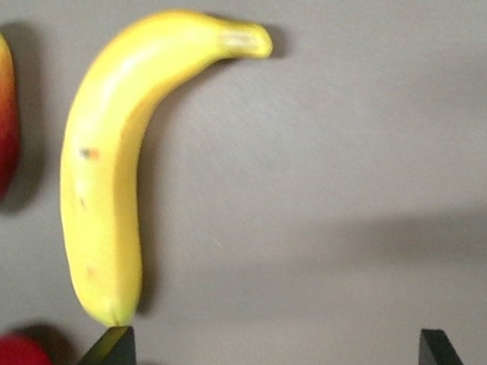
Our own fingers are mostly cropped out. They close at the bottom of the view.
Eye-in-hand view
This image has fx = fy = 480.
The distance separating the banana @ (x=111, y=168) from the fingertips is 144 millimetres.
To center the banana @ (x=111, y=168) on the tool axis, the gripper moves 93 millimetres to the left and 57 millimetres up.
